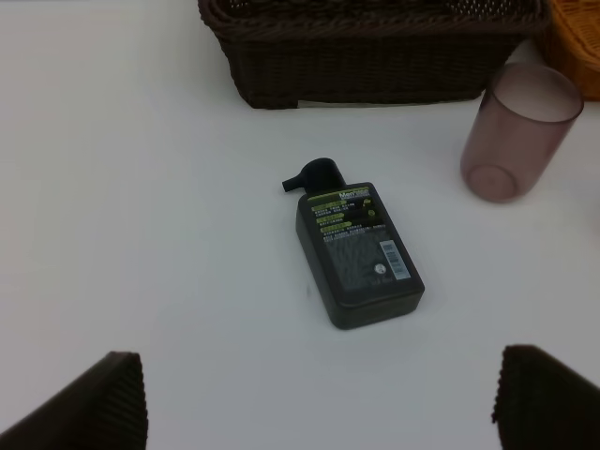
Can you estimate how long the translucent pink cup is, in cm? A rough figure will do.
11 cm
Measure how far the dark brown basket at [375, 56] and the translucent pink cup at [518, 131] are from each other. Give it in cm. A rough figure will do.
14 cm
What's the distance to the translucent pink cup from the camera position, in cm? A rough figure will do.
41 cm
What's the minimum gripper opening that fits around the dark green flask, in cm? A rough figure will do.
7 cm
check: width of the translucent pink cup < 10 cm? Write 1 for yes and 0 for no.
1
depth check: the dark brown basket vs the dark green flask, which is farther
the dark brown basket
